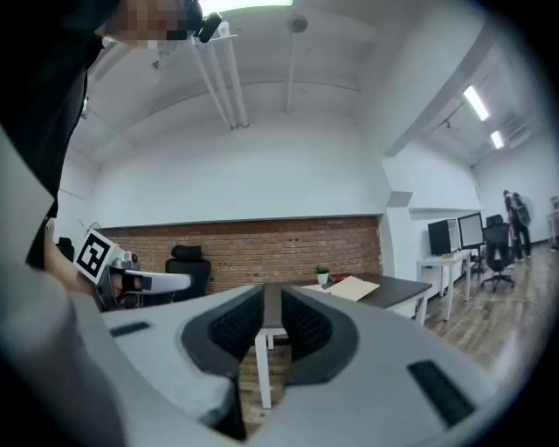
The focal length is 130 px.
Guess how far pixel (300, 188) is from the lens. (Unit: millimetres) Approximately 1385 millimetres.
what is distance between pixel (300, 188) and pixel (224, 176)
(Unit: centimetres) roughly 88.6 centimetres
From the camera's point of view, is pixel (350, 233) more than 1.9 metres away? no
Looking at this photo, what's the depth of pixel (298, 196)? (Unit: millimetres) It's roughly 1366 millimetres from the lens.
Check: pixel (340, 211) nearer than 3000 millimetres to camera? yes
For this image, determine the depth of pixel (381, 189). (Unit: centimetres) 130.0 centimetres.
